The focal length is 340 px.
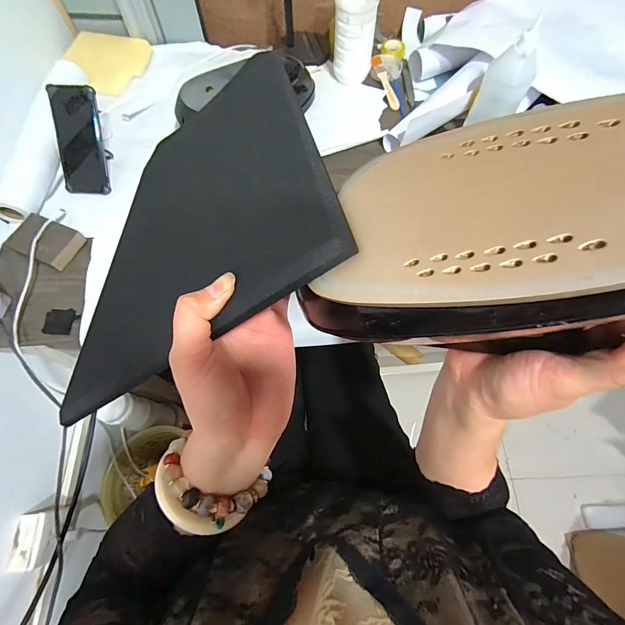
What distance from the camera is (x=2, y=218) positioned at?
587mm

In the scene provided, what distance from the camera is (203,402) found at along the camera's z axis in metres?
0.194

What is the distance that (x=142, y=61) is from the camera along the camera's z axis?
0.767 m

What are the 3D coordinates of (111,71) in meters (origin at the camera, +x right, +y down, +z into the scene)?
(-0.435, -0.520, 0.736)

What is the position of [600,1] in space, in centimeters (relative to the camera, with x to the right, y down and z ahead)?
(55.6, -60.2, 65.9)

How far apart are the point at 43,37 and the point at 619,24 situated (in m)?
1.145

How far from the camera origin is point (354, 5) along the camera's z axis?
60.6 centimetres

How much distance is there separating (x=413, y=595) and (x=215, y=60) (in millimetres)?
952

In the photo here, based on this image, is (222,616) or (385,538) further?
(385,538)

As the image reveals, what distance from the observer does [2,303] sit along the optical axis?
521 mm

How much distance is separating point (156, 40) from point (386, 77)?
530mm

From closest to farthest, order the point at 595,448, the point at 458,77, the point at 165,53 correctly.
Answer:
the point at 458,77 → the point at 165,53 → the point at 595,448

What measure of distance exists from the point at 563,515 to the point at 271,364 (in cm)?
124.4

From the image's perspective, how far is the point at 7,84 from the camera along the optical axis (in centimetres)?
63.8

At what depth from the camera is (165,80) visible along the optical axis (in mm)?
732

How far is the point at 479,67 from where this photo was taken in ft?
2.055

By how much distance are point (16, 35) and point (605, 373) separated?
1.028m

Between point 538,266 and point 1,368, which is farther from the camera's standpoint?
point 1,368

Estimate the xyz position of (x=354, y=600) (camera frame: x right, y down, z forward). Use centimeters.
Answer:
(2.8, 19.2, 22.8)

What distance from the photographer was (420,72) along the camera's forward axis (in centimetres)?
70.3

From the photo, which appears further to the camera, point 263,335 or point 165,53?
point 165,53

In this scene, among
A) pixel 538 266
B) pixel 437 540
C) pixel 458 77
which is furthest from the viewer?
pixel 458 77

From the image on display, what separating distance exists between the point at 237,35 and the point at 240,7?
0.055 m
